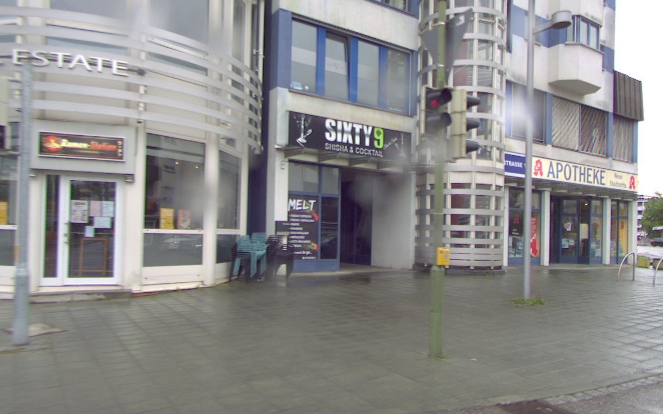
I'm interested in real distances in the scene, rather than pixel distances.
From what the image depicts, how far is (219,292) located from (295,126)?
17.1 ft

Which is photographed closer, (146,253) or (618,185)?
(146,253)

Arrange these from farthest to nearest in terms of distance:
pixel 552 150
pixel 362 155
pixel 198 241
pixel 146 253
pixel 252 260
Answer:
pixel 552 150, pixel 362 155, pixel 252 260, pixel 198 241, pixel 146 253

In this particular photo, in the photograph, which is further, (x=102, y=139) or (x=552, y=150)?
(x=552, y=150)

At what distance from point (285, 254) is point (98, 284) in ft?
14.0

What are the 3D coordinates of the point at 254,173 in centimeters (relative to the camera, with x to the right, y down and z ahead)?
(-229, -96, 1420)

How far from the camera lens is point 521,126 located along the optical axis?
20.8m

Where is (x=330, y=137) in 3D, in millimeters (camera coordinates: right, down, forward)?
(-33, -1890, 13785)

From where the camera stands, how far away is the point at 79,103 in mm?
8759

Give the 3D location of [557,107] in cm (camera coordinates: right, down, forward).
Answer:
(953, -402, 2066)

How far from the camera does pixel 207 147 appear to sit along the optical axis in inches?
426

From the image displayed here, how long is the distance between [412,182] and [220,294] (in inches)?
324

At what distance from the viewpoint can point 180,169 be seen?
51.8 ft

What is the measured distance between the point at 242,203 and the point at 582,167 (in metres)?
15.7

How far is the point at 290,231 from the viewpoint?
13.4 metres

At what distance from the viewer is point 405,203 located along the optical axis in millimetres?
15801

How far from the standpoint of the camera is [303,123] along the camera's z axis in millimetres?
13294

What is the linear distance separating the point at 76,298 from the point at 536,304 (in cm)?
868

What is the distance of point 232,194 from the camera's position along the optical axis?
13.4 meters

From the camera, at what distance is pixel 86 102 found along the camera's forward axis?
8.80m

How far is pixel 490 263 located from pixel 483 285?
10.6 feet

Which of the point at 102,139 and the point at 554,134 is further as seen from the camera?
the point at 554,134

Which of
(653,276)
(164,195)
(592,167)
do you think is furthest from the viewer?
(592,167)
